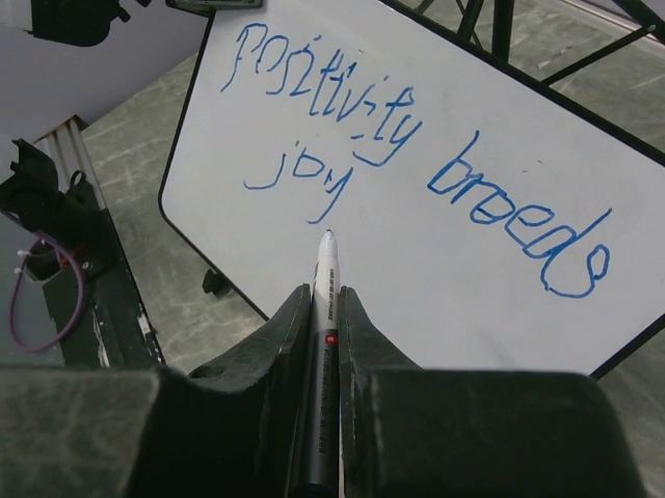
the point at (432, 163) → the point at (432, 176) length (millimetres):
10
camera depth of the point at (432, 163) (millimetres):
299
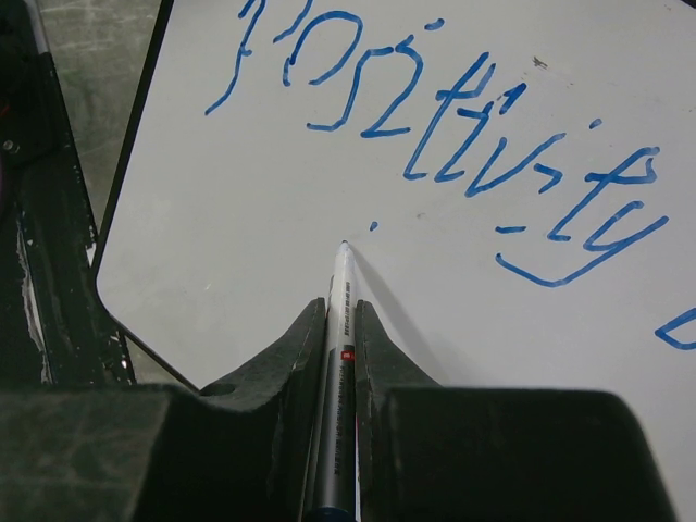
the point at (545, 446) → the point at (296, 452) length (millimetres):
60
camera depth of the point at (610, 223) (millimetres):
156
